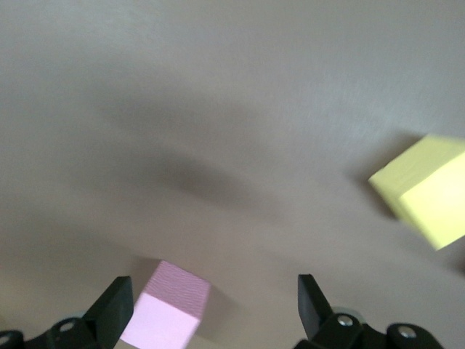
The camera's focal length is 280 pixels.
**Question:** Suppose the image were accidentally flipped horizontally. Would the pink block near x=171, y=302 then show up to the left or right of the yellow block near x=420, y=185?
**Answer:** right

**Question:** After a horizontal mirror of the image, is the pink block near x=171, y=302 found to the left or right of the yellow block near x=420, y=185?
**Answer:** right

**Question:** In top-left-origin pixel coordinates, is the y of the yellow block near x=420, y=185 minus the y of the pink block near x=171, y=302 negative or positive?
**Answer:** negative

